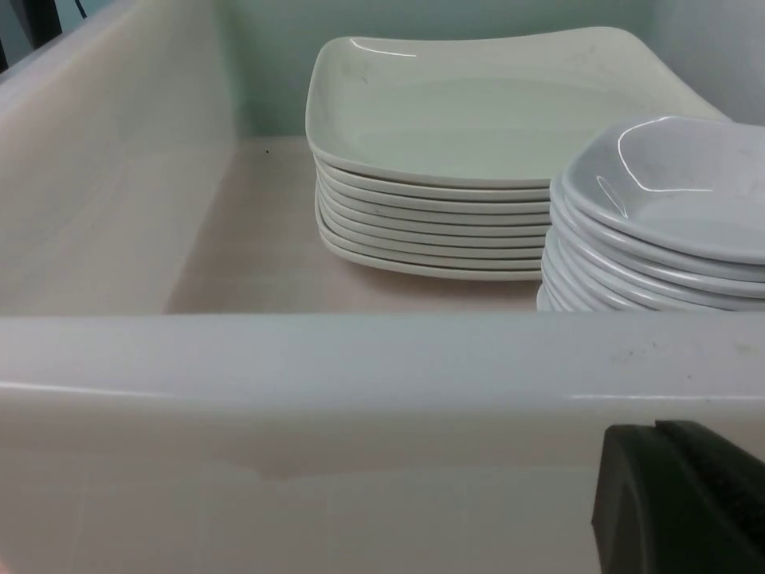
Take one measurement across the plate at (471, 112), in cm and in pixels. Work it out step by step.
Real size ≈ 24.4 cm
Edge pixels: (306, 118), (707, 102)
Size in pixels = √((707 − 306)² + (118 − 102)²) = 401 px
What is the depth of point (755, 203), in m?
0.316
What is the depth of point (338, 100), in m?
0.495
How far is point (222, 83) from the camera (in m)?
0.571
